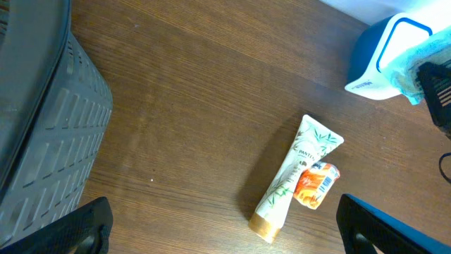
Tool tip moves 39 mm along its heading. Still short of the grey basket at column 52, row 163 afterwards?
Yes
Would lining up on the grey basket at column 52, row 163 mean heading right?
No
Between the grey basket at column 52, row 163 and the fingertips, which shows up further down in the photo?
The fingertips
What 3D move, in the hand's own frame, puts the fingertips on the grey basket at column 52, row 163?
126 mm to the left, then 23 mm down, then 66 mm forward
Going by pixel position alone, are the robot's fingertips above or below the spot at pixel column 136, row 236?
Above
